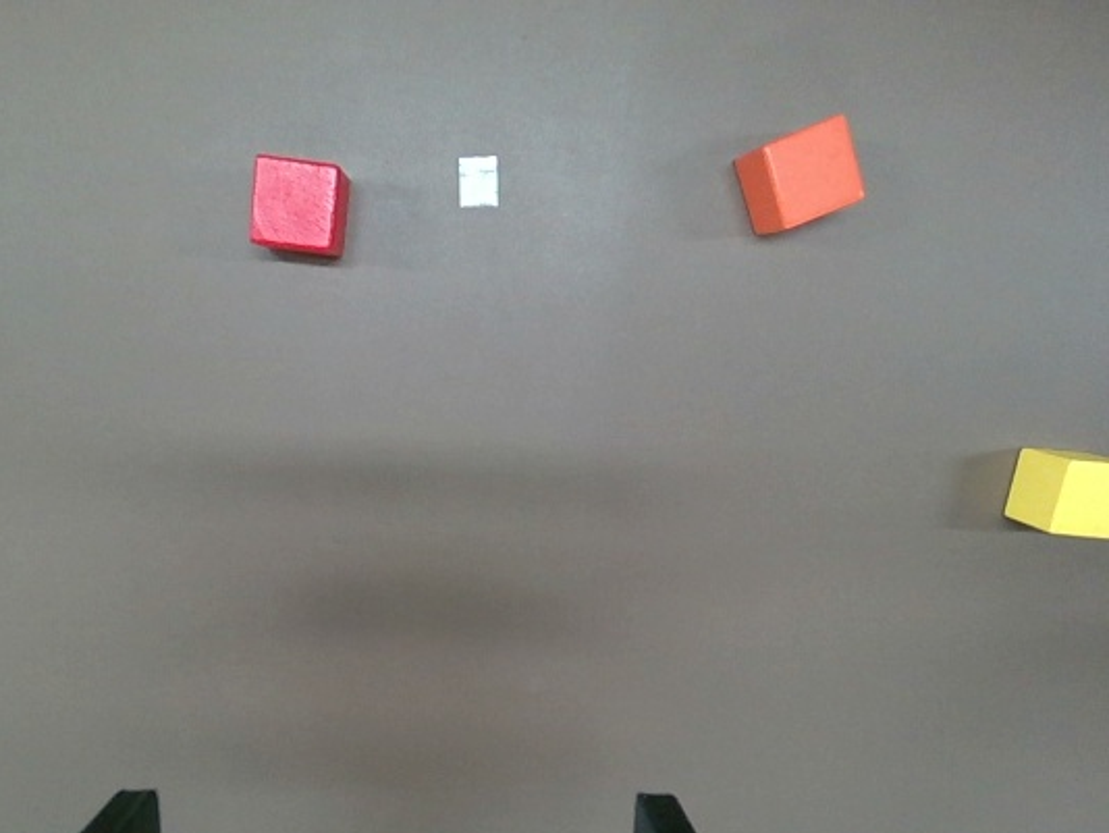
* **measured distance the red block @ 300,196 to the orange-red cube @ 798,177 (cm):** 29
* **width of the red block @ 300,196 in scene (cm):** 6
* **the red block @ 300,196 observed depth (cm):** 47
